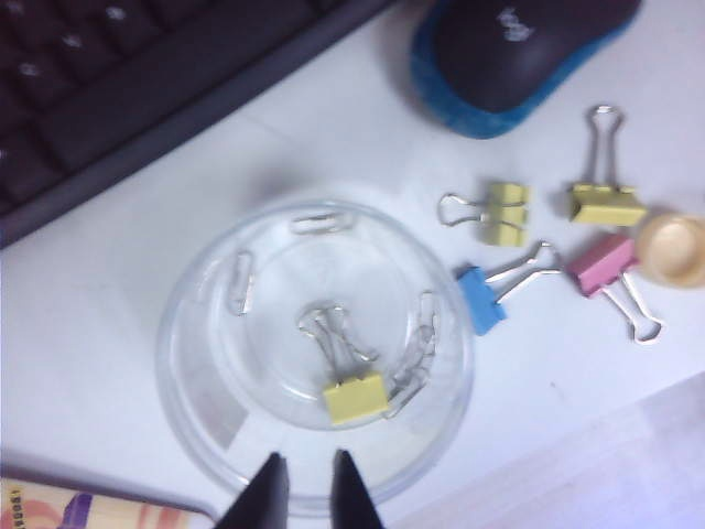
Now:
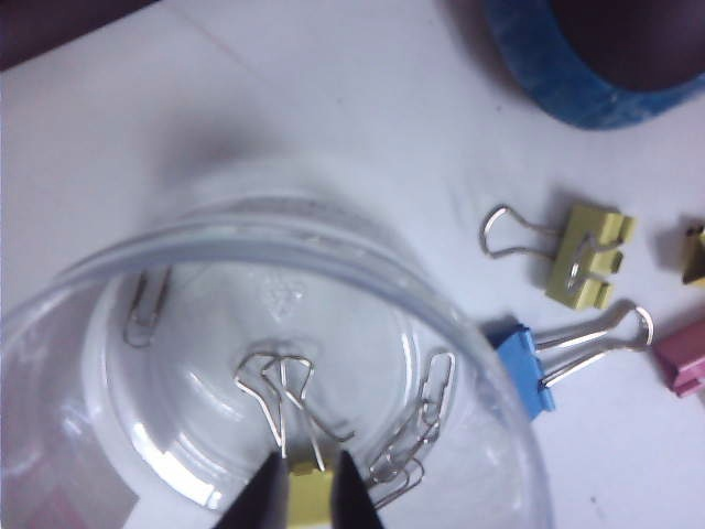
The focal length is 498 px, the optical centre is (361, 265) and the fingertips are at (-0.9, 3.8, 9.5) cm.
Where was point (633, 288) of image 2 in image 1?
[541, 231]
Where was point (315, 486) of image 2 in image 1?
[359, 388]
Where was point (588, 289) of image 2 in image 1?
[508, 233]
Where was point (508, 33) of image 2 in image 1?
[425, 95]
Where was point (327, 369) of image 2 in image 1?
[358, 315]
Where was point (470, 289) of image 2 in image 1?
[439, 248]
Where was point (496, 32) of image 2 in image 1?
[418, 96]
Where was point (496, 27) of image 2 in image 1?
[417, 93]
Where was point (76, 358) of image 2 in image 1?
[204, 329]
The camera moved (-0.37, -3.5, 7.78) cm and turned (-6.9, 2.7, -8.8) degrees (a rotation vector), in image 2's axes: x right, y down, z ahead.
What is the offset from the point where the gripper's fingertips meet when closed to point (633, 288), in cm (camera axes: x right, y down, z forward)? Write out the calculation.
In image 1: (541, 231)
Lens distortion: small
Corrected for the turn = (541, 231) rotated by (6.9, -2.7, 8.8) degrees = (525, 197)
Shift in x = 525 - 633 = -108 px
Pixels from centre = 525 - 361 = 164 px
Depth = (focal length * move right - pixels from centre * move ahead) / shift = (498 * (-0.37) - 164 * 7.78) / (-108) = (-184.26 - 1275.92) / (-108) = -1460.18 / (-108) = 13.5 cm
Right of the camera = (x - centre x) * depth / focal length = (633 - 361) * 13.5 / 498 = 7.4 cm
Down from the camera = (y - centre y) * depth / focal length = (288 - 265) * 13.5 / 498 = 0.6 cm
From the fingertips = (right, down, depth) - fingertips = (7.4, 0.6, 13.5) - (-0.9, 3.8, 9.5) = (8.3, -3.2, 4.0) cm
If I closed now, would that point be between the fingertips? no
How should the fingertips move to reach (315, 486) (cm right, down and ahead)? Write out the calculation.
In image 1: (359, 388)
Lens distortion: small
Corrected for the turn = (359, 388) rotated by (6.9, -2.7, 8.8) degrees = (322, 323)
Shift in y = 323 - 486 = -163 px
Pixels from centre = 323 - 265 = 58 px
Depth = (focal length * move down - pixels from centre * move ahead) / shift = (498 * (-3.5) - 58 * 7.78) / (-163) = (-1743 - 451.24) / (-163) = -2194.24 / (-163) = 13.5 cm
Right of the camera = (x - centre x) * depth / focal length = (315 - 361) * 13.5 / 498 = -1.2 cm
Down from the camera = (y - centre y) * depth / focal length = (486 - 265) * 13.5 / 498 = 6.0 cm
From the fingertips = (right, down, depth) - fingertips = (-1.2, 6.0, 13.5) - (-0.9, 3.8, 9.5) = (-0.3, 2.2, 4.0) cm
If I closed now, would that point be between the fingertips? no
